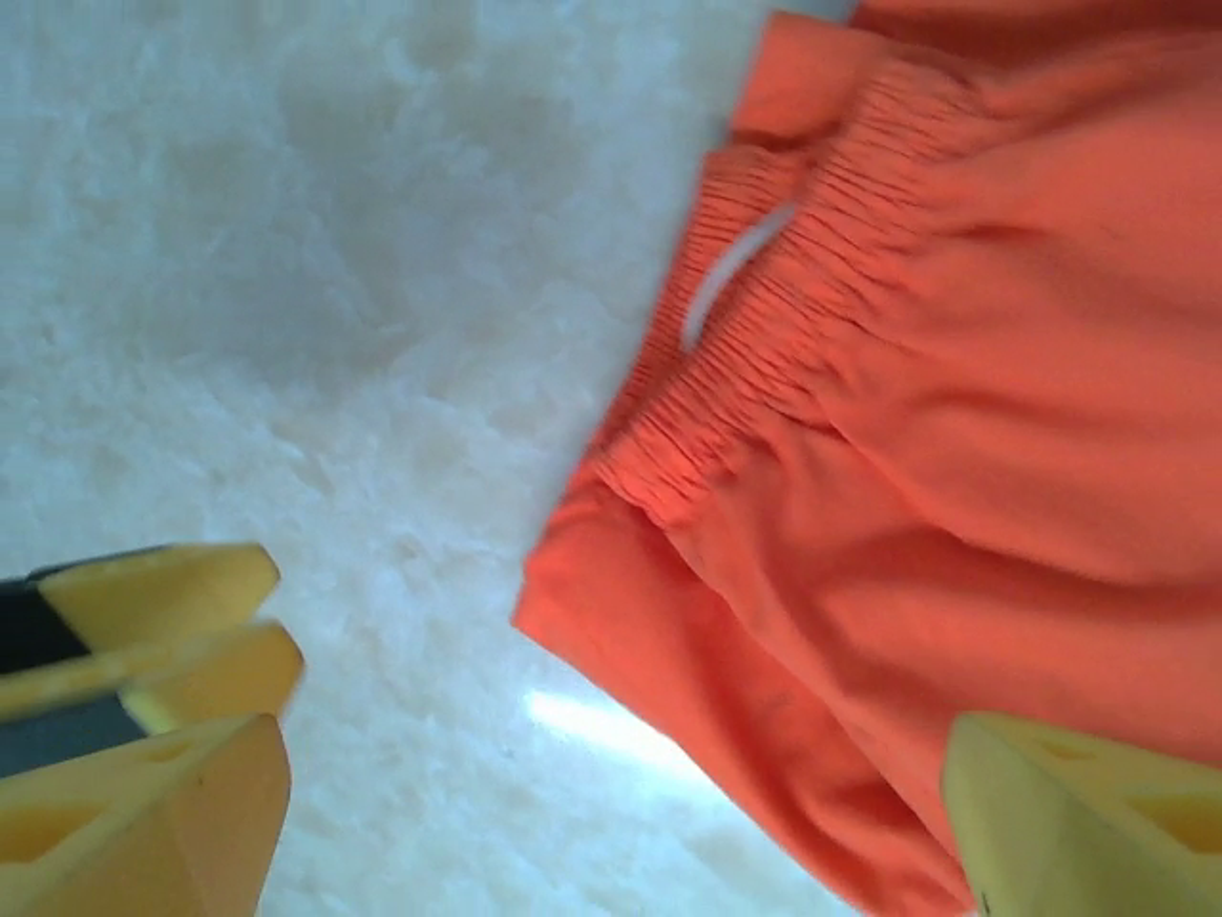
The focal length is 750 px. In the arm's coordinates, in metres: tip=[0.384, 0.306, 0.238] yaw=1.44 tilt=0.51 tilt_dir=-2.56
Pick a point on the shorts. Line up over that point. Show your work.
Shorts: pixel (913, 497)
Where the gripper would land: (792, 532)
Offset right in the image: about 0.041 m
Offset up in the image: about 0.013 m
Image right, in the arm's axes = (cos(yaw), sin(yaw)) = (cos(1.44), sin(1.44)) = (0.130, 0.991)
Image up, in the arm's axes = (-sin(yaw), cos(yaw)) = (-0.991, 0.130)
Move = offset right * image right + offset up * image up = 0.041 * (0.130, 0.991) + 0.013 * (-0.991, 0.130) = (-0.008, 0.042) m
New position = tip + move = (0.384, 0.306) + (-0.008, 0.042) = (0.376, 0.348) m
Distance to move = sqrt((-0.008)^2 + 0.042^2) = 0.043 m
Lined up before the move (within 0.02 m)? 0.043 >= 0.02, so no
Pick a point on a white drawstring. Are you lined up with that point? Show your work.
White drawstring: pixel (766, 230)
Where the gripper would land: (792, 532)
Offset right in the image: about -0.010 m
Offset up in the image: about 0.108 m
Image right, in the arm's axes = (cos(yaw), sin(yaw)) = (cos(1.44), sin(1.44)) = (0.130, 0.991)
Image up, in the arm's axes = (-sin(yaw), cos(yaw)) = (-0.991, 0.130)
Move = offset right * image right + offset up * image up = -0.010 * (0.130, 0.991) + 0.108 * (-0.991, 0.130) = (-0.108, 0.004) m
New position = tip + move = (0.384, 0.306) + (-0.108, 0.004) = (0.276, 0.310) m
Distance to move = sqrt((-0.108)^2 + 0.004^2) = 0.108 m
Lined up (within 0.02 m)? 0.108 >= 0.02, so no
